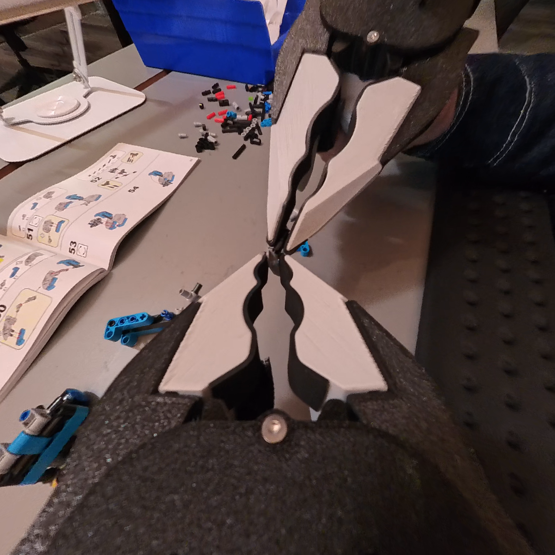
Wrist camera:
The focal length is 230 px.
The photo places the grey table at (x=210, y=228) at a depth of 24.8 centimetres.
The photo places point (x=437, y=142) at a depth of 22.8 centimetres.
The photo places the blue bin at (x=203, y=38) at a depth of 38.4 centimetres.
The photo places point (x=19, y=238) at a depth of 23.8 centimetres.
